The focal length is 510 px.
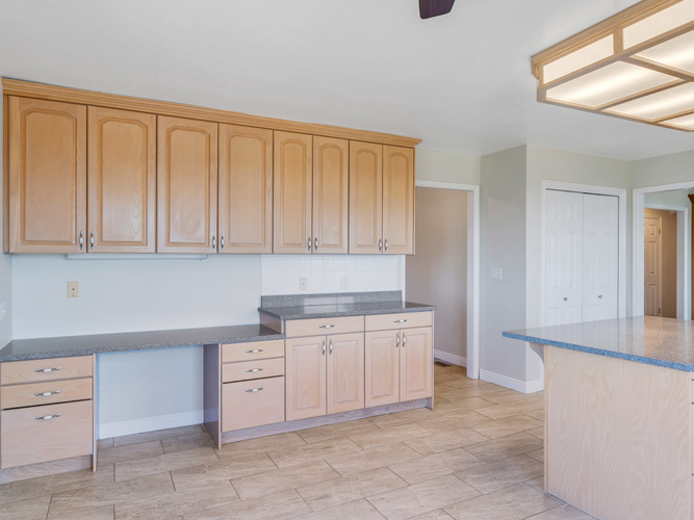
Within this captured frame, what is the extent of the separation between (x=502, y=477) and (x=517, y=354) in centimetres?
204

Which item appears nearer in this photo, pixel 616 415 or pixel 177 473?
pixel 616 415

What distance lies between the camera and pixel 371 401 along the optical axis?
408 cm

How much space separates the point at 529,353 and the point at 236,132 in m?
3.20

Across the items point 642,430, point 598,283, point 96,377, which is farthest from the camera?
point 598,283

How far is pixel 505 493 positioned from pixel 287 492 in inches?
47.7

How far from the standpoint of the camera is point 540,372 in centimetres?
471

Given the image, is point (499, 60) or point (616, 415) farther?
point (499, 60)

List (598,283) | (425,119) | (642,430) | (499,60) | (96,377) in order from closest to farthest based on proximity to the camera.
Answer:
(642,430) → (499,60) → (96,377) → (425,119) → (598,283)

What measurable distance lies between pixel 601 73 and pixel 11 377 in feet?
11.7

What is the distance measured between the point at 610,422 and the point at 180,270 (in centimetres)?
317

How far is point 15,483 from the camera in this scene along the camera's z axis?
3082 millimetres

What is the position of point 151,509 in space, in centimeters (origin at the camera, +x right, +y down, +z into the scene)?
(-101, 131, 270)

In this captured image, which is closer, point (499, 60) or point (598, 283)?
point (499, 60)

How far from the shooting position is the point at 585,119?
3.74 meters

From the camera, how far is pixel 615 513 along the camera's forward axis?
7.41 feet

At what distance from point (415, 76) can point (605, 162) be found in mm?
3110

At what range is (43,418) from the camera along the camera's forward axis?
3.11m

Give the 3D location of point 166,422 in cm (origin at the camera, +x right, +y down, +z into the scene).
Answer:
(-137, 126, 401)

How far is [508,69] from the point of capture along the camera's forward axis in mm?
2860

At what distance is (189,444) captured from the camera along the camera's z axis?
11.9ft

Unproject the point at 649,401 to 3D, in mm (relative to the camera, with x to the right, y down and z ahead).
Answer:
(1346, 630, 2103)

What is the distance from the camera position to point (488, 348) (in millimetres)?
5125
